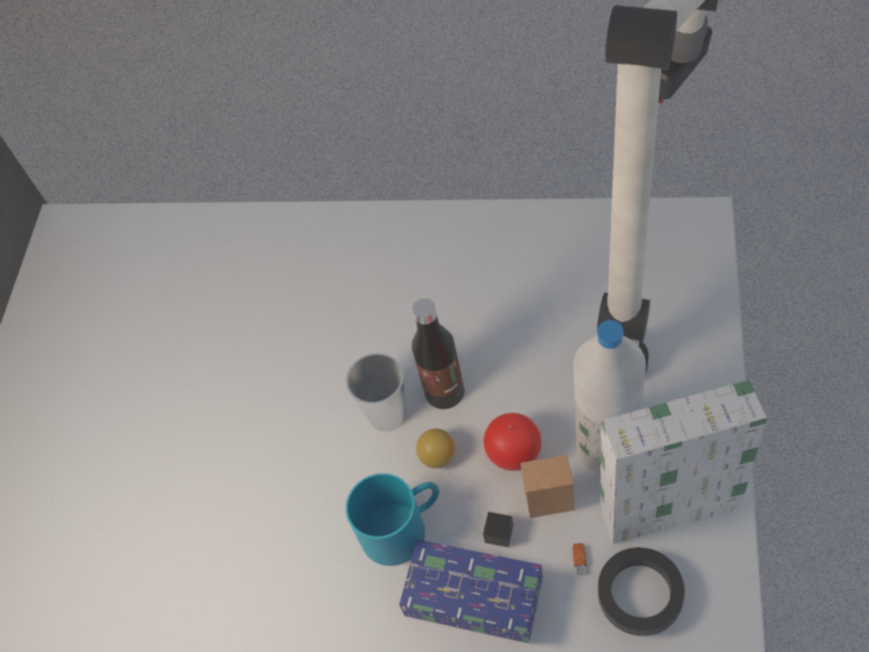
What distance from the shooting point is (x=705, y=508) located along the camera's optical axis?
1.410 metres

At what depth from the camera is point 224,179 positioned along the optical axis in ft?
9.904

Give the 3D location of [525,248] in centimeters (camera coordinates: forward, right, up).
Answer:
(171.6, 14.6, 12.4)

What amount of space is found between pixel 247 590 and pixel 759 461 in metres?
1.332

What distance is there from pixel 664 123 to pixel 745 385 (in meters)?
1.812

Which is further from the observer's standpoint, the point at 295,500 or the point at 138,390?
the point at 138,390

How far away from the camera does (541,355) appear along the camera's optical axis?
1608 millimetres

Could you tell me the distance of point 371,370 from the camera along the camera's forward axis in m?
1.543

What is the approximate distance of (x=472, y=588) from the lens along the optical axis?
4.533 feet

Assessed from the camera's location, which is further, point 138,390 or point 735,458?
point 138,390

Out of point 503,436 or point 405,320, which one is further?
point 405,320

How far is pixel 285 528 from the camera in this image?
4.964 ft

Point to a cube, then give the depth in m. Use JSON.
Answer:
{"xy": [498, 529], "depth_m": 1.437}

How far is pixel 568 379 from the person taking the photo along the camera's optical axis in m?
1.581

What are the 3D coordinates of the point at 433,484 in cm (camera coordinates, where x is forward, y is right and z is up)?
(143.4, -0.2, -21.2)

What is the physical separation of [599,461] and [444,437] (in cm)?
21.6

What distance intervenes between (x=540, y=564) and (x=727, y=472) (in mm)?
266

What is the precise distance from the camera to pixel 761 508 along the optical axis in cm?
231.9
